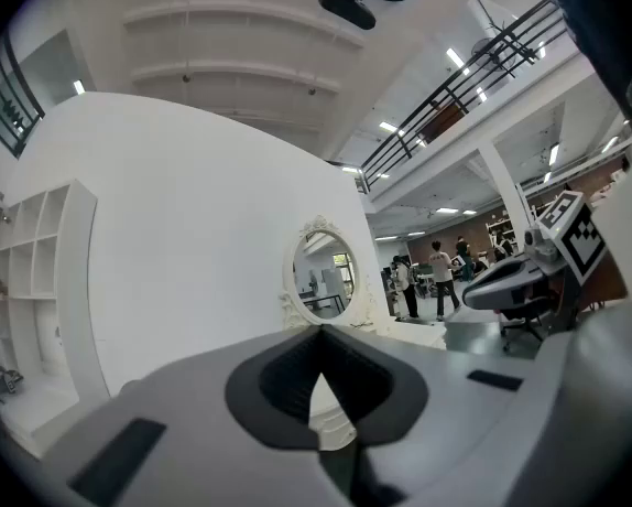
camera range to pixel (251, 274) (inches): 34.7
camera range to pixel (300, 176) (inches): 45.1
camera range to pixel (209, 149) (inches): 35.7
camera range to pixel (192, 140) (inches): 33.9
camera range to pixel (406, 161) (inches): 105.8
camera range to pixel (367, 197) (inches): 148.7
